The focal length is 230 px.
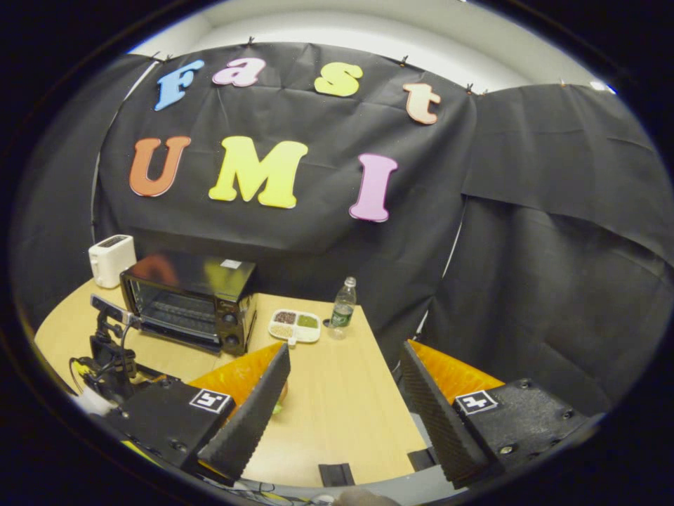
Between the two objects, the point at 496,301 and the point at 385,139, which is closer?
the point at 496,301

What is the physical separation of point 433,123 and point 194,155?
0.967m

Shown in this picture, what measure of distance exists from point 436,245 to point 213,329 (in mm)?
871

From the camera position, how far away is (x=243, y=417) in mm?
60

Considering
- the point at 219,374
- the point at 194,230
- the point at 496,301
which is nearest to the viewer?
the point at 219,374

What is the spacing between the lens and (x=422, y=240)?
2.850 ft

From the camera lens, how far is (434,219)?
33.43 inches

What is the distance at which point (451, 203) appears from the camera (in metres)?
0.832

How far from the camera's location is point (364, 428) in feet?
1.087

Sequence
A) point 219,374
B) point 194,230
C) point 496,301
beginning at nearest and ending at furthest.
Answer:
point 219,374
point 496,301
point 194,230

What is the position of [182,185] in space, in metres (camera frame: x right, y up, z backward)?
(-0.593, 0.298, -0.681)

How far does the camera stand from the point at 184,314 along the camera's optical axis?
0.516 metres

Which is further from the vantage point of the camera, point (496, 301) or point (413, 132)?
point (413, 132)

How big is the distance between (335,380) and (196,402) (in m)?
0.503

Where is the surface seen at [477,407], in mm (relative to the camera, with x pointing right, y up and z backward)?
(55, -68, -55)

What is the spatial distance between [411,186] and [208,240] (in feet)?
2.665

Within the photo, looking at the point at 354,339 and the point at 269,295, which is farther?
the point at 269,295

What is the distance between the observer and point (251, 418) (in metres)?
0.066

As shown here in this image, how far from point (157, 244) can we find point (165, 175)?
317 millimetres

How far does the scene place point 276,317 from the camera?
2.168 ft

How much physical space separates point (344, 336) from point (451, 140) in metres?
0.958

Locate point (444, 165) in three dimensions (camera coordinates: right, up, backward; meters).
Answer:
(0.443, 0.413, -0.796)

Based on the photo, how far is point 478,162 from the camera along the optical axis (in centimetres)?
73.7
